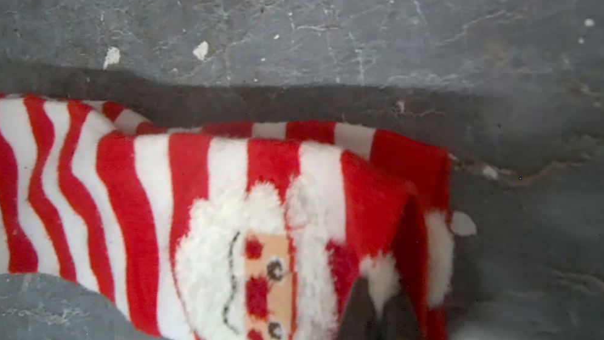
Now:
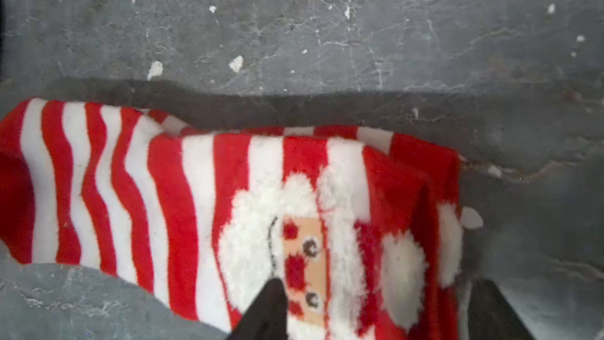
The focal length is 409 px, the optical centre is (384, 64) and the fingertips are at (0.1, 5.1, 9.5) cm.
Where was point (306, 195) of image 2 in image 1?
[273, 209]
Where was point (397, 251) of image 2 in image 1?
[376, 276]
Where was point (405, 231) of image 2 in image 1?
[386, 254]
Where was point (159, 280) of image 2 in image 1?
[119, 292]
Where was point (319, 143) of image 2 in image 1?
[289, 148]
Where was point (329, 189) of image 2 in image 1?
[299, 202]
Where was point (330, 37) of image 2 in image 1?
[305, 20]
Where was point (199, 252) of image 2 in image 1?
[160, 263]
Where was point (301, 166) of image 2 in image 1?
[268, 174]
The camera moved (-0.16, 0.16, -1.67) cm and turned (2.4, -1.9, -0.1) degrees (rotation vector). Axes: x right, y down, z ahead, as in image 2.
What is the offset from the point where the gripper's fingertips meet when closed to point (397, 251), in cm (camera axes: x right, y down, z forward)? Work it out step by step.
Match in image 1: (376, 276)
Lens distortion: small
With the camera's turn undone = (376, 276) rotated by (-2.4, 1.9, 0.1) degrees = (389, 298)
Parallax in y = 298 - 251 = 47 px
Pixels from centre = 298 - 64 = 234 px
Depth = (focal length * move down - pixels from centre * move ahead) / parallax = (409 * 0.16 - 234 * (-1.67)) / 47 = (65.44 - (-390.78)) / 47 = 456.22 / 47 = 9.7 cm
Right of the camera: about 0.3 cm
Down from the camera: about 4.1 cm
From the fingertips = (right, down, depth) - fingertips = (0.3, 4.1, 9.7) - (0.1, 5.1, 9.5) = (0.2, -1.0, 0.2) cm
Between the fingers? maybe
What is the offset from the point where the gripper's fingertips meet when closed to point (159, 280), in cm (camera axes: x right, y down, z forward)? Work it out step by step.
Match in image 1: (119, 292)
Lens distortion: small
With the camera's turn undone = (119, 292) rotated by (-2.4, 1.9, 0.1) degrees = (131, 309)
Parallax in y = 309 - 280 = 29 px
Pixels from centre = 309 - 64 = 245 px
Depth = (focal length * move down - pixels from centre * move ahead) / parallax = (409 * 0.16 - 245 * (-1.67)) / 29 = (65.44 - (-409.15)) / 29 = 474.59 / 29 = 16.4 cm
Right of the camera: about -9.1 cm
Down from the camera: about 8.0 cm
From the fingertips = (right, down, depth) - fingertips = (-9.1, 8.0, 16.4) - (0.1, 5.1, 9.5) = (-9.2, 2.9, 6.9) cm
Between the fingers? no
